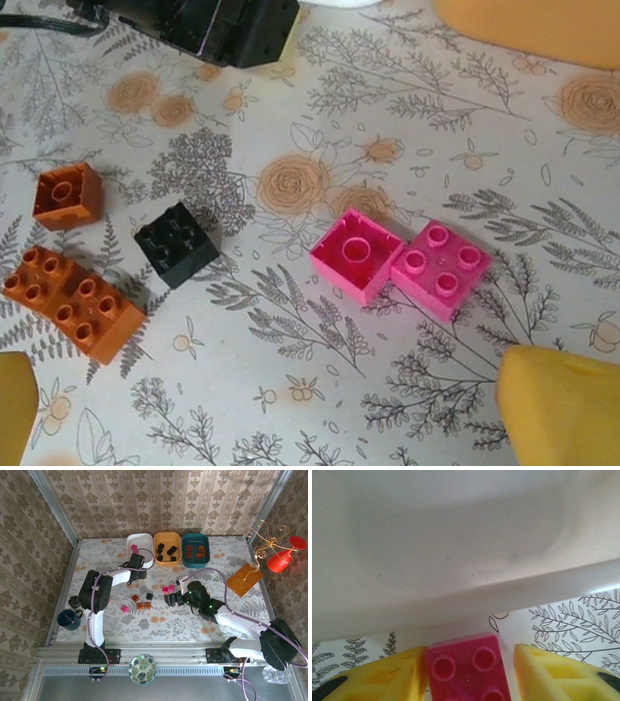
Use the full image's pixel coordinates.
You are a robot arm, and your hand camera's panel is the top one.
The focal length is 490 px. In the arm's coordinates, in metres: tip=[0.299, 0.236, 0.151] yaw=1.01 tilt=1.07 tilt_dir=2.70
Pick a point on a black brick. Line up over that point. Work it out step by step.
Black brick: at (174, 242)
Spot straight below the gripper: (338, 460)
Offset right in the picture ≈ -0.072 m
Offset up in the picture ≈ 0.099 m
Picture right, in the arm's axes = (cos(yaw), sin(yaw)) = (cos(1.01), sin(1.01)) = (0.532, 0.847)
Picture up, in the arm's axes = (-sin(yaw), cos(yaw)) = (-0.847, 0.532)
Move = offset right × picture right + offset up × picture up = -0.072 × (0.532, 0.847) + 0.099 × (-0.847, 0.532) = (-0.122, -0.008) m
Goal = tip + move = (0.299, 0.236) + (-0.122, -0.008) = (0.177, 0.228) m
Length of the move = √((-0.122)² + (-0.008)²) = 0.122 m
Lined up before moving (within 0.02 m)? 0.122 ≥ 0.02, so no
